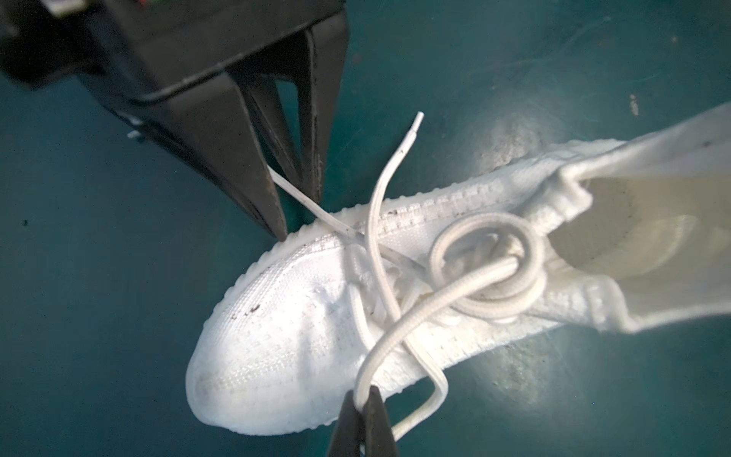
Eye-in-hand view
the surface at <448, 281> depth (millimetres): 93
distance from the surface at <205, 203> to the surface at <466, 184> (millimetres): 149
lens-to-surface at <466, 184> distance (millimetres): 119
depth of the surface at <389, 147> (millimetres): 153
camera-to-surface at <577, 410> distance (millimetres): 143
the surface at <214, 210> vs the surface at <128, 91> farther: surface at <214, 210>
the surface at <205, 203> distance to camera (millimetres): 156
